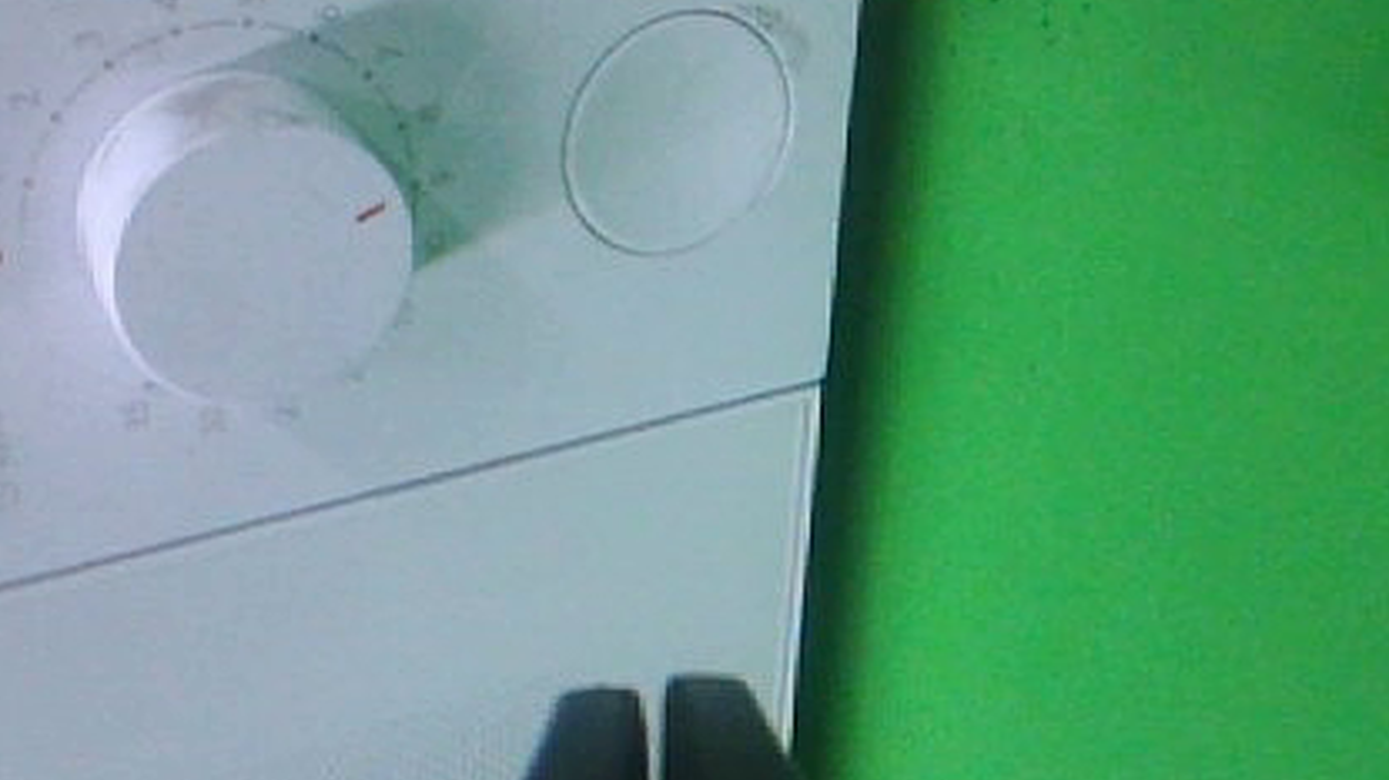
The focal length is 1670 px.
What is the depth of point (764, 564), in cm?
27.4
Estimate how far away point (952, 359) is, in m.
0.249
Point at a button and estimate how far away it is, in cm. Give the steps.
Position in the image: (681, 132)
Edges: (588, 221), (767, 42)
Size in the image = sqrt((767 - 588)**2 + (221 - 42)**2) = 253 px
Physical size ~ 3.4 cm
Depth = focal length * physical size / size in the image = 1670 * 3.4 / 253 = 22.4 cm
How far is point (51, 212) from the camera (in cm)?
19.8
